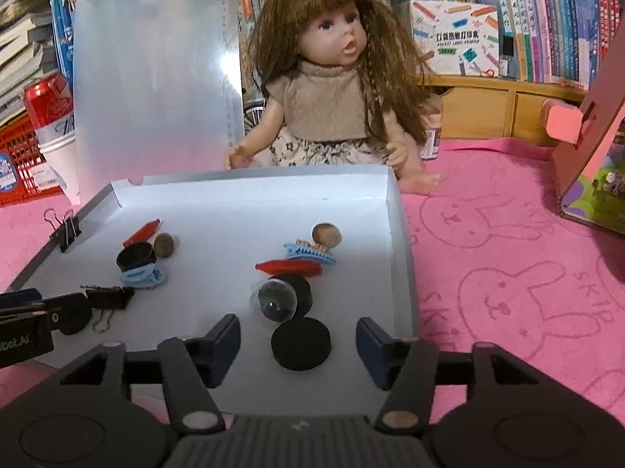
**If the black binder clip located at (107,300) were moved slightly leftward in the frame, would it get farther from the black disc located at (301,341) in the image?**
yes

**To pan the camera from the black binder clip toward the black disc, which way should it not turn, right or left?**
left

